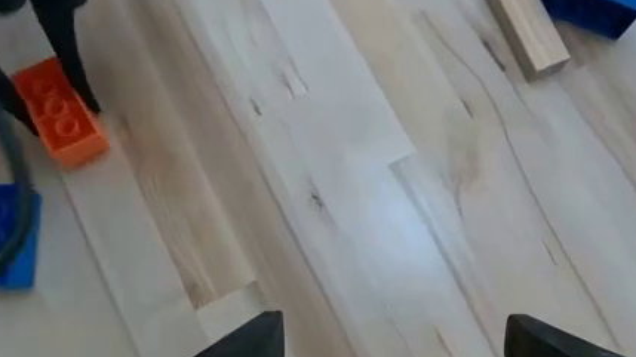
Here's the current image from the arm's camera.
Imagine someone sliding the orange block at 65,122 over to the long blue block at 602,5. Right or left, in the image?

Right.

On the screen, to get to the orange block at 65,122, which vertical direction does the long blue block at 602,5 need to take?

Down.

